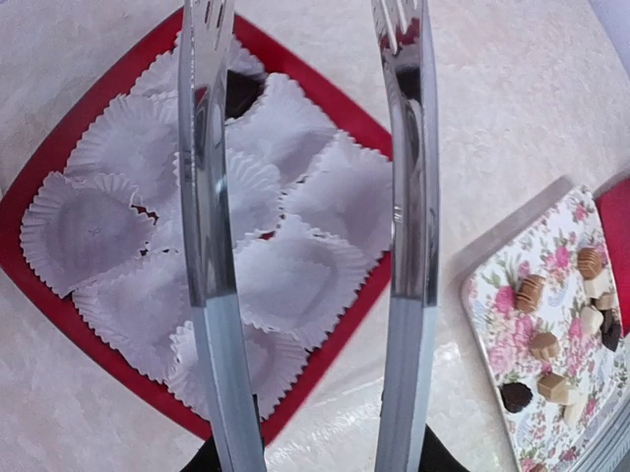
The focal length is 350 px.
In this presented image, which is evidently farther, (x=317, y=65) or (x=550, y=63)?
(x=550, y=63)

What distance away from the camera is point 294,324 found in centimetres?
20.9

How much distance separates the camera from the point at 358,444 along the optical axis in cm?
21.8

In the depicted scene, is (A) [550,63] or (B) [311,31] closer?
(B) [311,31]

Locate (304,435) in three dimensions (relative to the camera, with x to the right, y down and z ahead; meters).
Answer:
(-0.008, 0.135, 0.210)

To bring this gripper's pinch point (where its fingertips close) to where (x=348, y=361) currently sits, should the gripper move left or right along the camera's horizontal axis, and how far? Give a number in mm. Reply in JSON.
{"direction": "right", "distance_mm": 21}

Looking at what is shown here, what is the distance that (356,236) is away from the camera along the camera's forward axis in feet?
0.744

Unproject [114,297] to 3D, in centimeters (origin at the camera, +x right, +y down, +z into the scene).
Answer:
(-11.8, 3.6, 17.9)

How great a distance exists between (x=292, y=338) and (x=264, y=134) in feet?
0.395

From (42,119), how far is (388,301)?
0.275m

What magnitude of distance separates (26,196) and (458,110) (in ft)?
1.025

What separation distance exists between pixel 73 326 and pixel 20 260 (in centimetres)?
5.5

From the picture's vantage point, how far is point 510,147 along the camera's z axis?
0.276 metres

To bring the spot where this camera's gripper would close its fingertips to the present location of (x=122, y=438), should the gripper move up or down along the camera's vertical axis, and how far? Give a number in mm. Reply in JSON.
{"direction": "down", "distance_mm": 82}

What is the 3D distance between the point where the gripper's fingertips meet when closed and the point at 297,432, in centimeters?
14.1

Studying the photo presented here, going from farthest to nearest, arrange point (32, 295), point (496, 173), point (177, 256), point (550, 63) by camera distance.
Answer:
1. point (550, 63)
2. point (496, 173)
3. point (177, 256)
4. point (32, 295)

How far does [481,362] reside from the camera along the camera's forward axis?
0.817ft

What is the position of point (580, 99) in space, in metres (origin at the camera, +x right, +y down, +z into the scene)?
(0.331, -0.171, 0.324)

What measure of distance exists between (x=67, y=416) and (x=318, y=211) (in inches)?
8.76

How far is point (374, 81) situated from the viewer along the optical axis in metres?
0.244

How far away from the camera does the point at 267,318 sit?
0.678ft

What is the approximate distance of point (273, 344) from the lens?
19.8 centimetres

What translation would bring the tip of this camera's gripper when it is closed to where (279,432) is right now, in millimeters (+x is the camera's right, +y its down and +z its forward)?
(-19, 45, 58)

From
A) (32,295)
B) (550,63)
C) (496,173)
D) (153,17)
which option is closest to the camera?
(32,295)

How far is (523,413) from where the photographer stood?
0.256 meters

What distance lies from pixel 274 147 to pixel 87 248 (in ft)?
0.432
